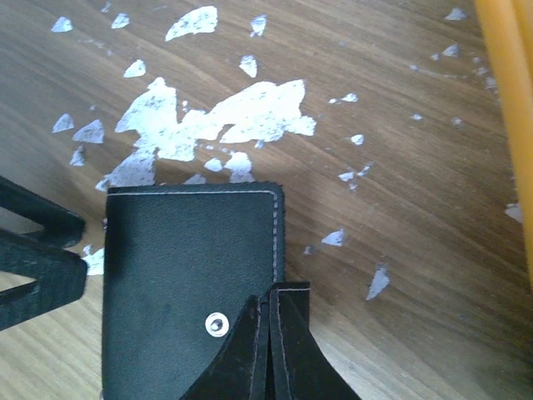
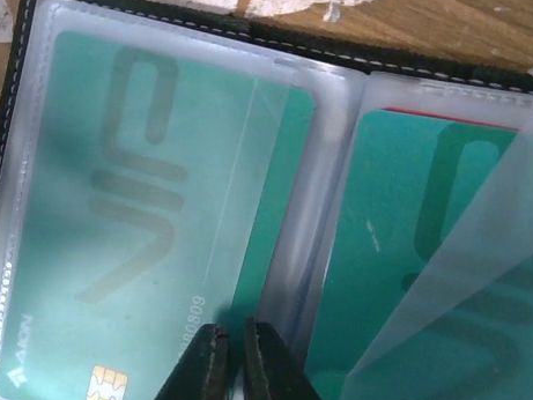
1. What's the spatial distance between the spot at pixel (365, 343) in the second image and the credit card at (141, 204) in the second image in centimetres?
roughly 5.1 centimeters
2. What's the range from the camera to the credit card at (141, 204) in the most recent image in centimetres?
It's 9.2 centimeters away.
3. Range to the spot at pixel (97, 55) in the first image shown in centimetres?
Approximately 16.2 centimeters.
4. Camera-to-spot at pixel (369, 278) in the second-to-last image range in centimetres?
Roughly 13.1 centimeters from the viewpoint.
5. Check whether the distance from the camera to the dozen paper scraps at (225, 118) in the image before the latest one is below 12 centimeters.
nope
